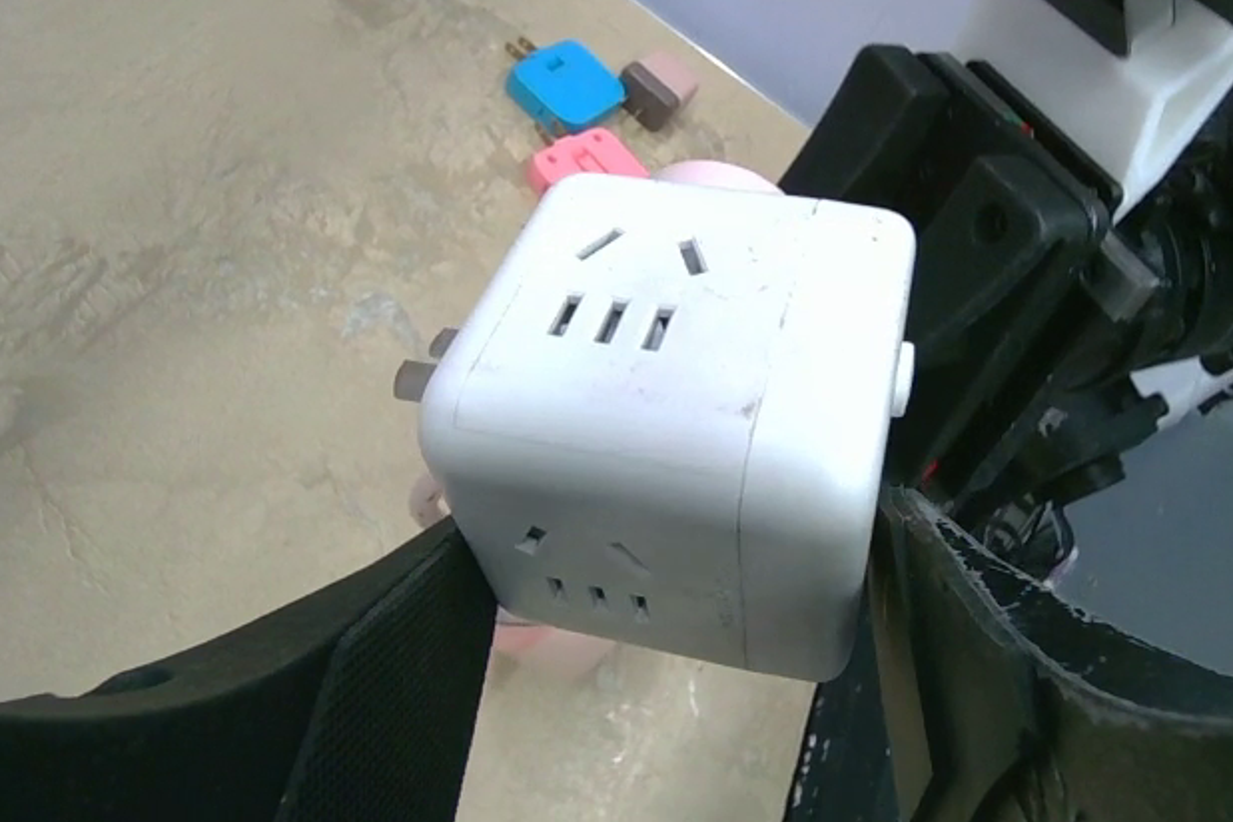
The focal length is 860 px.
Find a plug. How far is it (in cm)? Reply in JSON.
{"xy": [669, 386], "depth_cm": 10.3}
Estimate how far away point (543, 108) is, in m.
0.516
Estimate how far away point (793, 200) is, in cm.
12.4
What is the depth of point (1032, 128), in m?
0.172
